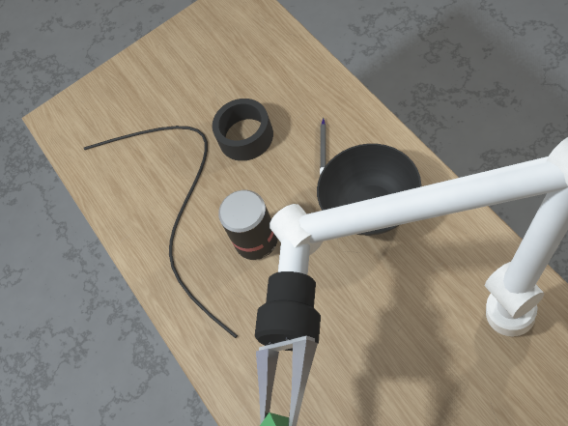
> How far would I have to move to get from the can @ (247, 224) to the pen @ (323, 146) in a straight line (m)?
0.24
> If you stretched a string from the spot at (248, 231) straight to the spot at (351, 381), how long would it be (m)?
0.27
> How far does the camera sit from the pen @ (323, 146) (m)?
1.40
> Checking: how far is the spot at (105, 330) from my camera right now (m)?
2.21
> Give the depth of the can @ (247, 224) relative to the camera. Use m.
1.24
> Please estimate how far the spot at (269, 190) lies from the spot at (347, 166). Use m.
0.14
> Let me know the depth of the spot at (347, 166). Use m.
1.35
